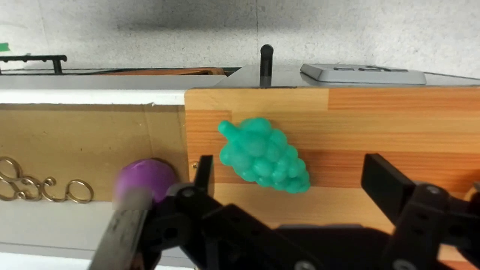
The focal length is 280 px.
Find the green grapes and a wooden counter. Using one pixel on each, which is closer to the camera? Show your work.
Green grapes: pixel (268, 157), depth ≈ 18.0 cm
Wooden counter: pixel (375, 123), depth ≈ 20.2 cm
Comparison: 18.0 < 20.2
Closer to the camera: green grapes
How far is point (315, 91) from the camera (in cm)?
20.1
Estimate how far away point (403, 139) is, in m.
0.20
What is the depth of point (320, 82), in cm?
30.4
